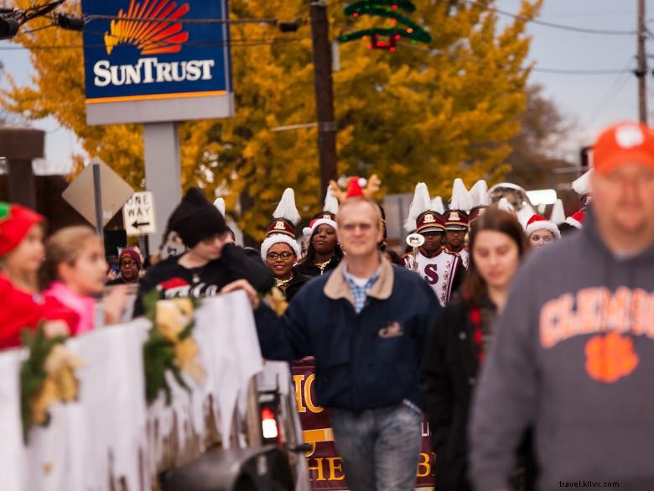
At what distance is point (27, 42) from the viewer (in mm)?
29016

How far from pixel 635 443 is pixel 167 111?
23.7m

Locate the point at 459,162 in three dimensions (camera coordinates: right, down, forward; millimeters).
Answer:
(3121, -1950, 32281)

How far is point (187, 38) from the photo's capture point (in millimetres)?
27172

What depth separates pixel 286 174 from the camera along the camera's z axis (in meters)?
29.9

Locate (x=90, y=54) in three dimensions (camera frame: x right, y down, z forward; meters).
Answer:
(-4.69, -3.77, 27.22)

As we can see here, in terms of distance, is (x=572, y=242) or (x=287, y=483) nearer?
(x=572, y=242)

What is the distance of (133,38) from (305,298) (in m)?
20.9

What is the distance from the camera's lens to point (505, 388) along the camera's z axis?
4035mm

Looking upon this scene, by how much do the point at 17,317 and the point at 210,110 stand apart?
71.1 ft

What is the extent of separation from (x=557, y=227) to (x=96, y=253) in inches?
353

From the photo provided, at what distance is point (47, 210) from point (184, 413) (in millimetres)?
14404

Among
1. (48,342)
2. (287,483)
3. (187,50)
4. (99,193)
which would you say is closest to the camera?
(48,342)

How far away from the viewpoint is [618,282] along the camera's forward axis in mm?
3914

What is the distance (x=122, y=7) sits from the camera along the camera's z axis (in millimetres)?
27188

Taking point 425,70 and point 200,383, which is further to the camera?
point 425,70

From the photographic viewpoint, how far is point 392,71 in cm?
3278

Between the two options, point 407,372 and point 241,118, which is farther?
point 241,118

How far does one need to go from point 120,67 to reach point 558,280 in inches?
946

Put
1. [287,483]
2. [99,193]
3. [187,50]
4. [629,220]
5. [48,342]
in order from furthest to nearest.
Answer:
[187,50]
[99,193]
[287,483]
[48,342]
[629,220]

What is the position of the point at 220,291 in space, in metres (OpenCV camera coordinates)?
(-0.56, 0.24, 7.26)

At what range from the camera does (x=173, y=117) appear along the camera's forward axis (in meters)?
26.8

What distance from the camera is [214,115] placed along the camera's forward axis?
2678cm
